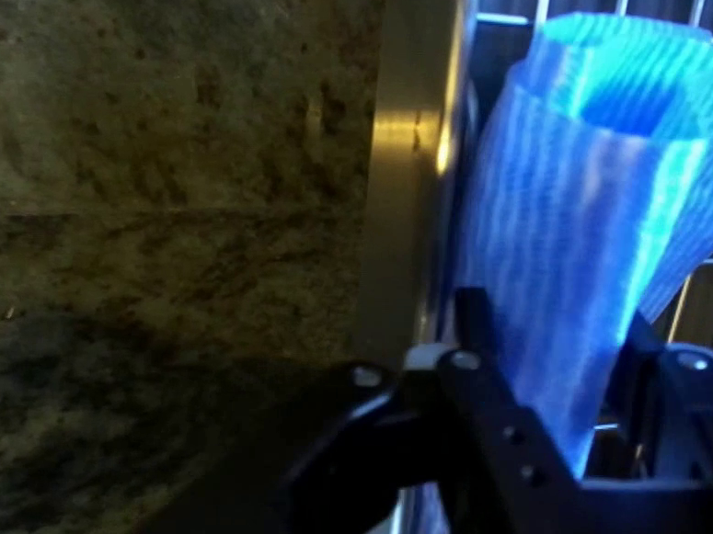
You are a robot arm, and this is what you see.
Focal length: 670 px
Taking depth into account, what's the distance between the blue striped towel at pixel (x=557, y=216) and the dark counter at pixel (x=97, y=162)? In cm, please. 19.3 cm
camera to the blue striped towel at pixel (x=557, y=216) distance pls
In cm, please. 13.3 cm
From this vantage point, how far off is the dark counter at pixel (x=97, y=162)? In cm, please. 26.5 cm
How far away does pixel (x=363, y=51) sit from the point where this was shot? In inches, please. 10.5 in
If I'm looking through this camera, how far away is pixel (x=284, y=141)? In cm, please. 27.4 cm
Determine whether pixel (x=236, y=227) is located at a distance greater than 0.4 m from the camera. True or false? false
